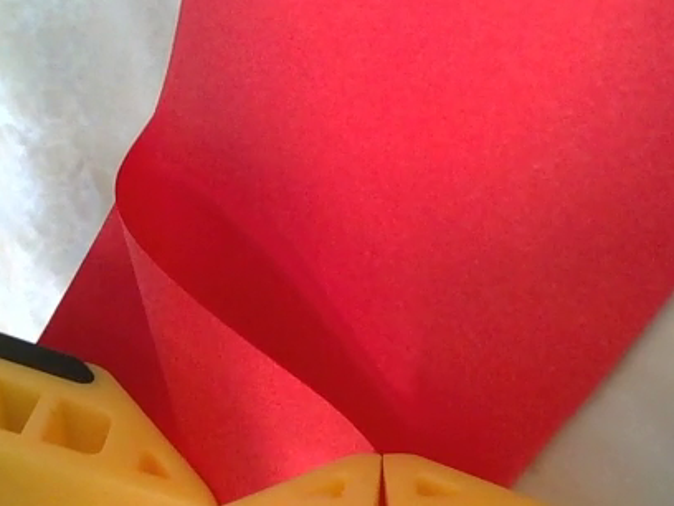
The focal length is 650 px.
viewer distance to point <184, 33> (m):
0.116
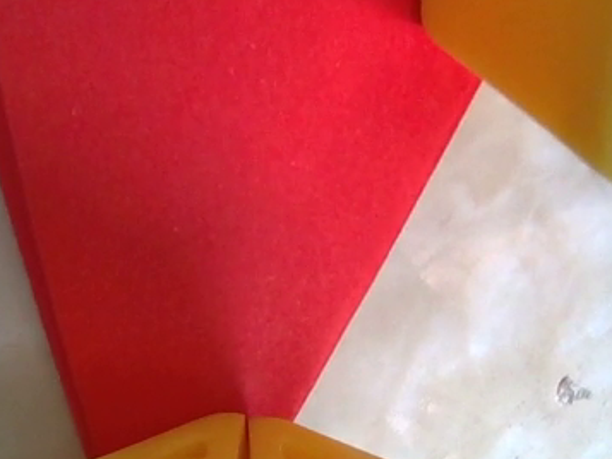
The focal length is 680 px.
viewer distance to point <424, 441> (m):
0.118
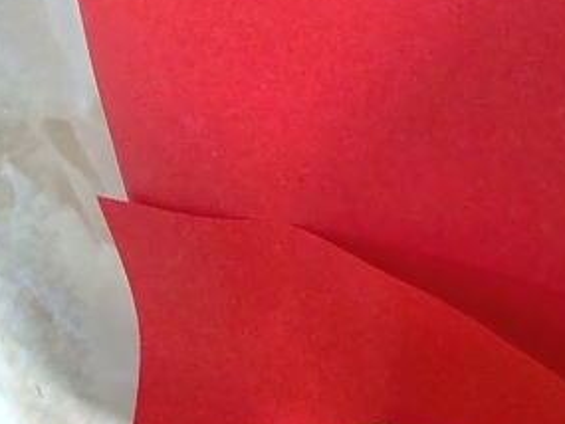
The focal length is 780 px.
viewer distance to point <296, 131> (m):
0.081
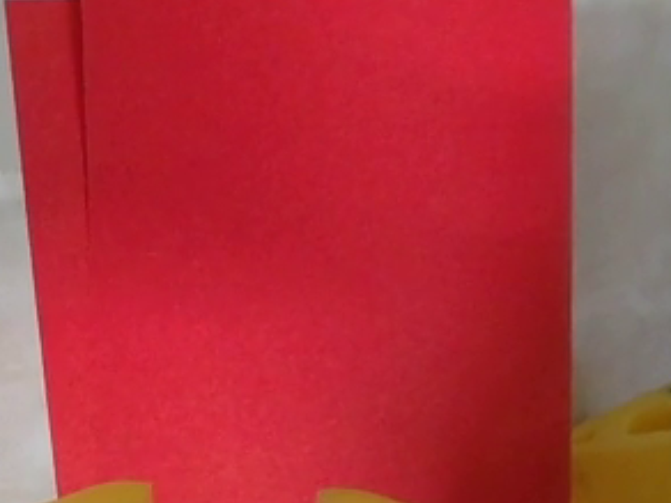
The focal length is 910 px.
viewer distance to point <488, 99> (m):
0.139
